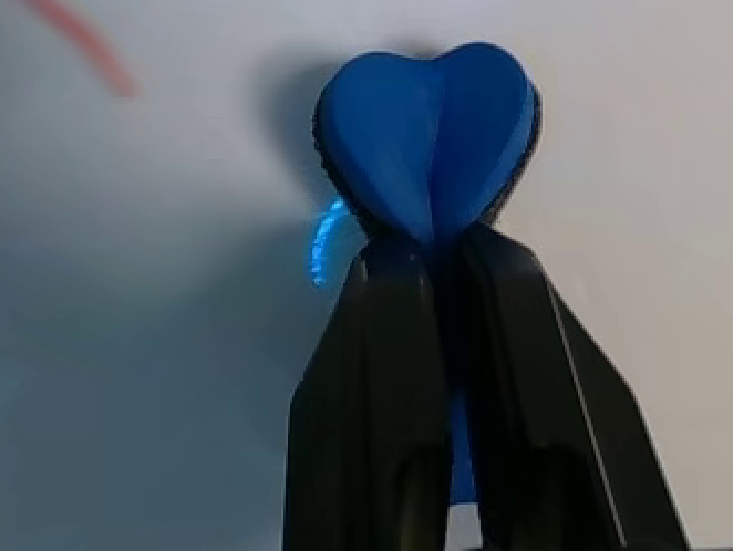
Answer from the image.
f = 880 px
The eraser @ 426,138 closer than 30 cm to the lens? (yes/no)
yes

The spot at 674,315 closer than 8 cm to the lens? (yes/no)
no

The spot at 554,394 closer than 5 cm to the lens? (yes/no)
no

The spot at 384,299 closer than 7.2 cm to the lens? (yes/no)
no

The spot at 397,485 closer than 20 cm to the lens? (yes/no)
yes

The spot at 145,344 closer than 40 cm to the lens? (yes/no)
yes

